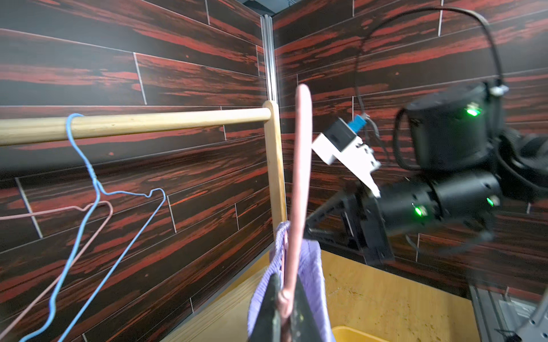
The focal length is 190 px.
which one closer to camera, the spot at (230,207) or the spot at (376,189)?
A. the spot at (376,189)
B. the spot at (230,207)
Answer: A
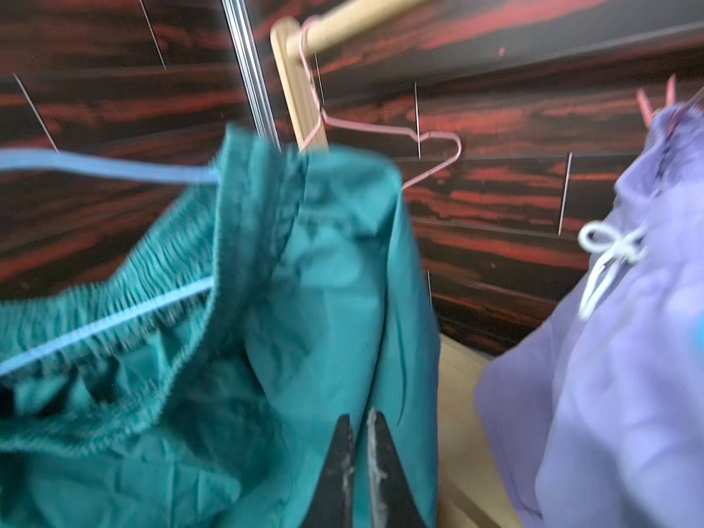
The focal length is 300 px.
which one closer to camera, the spot at (488,386) or the spot at (71,393)?
A. the spot at (488,386)
B. the spot at (71,393)
Answer: B
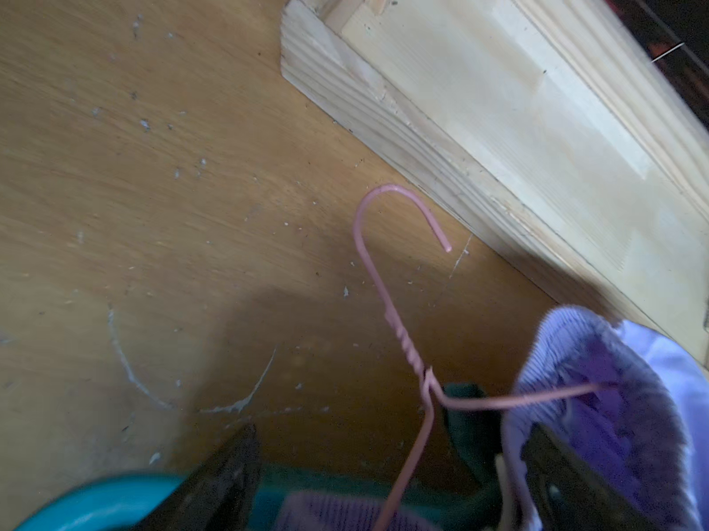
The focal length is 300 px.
which one closer to camera, the spot at (190,171) or the spot at (537,289)?
A. the spot at (190,171)
B. the spot at (537,289)
Answer: A
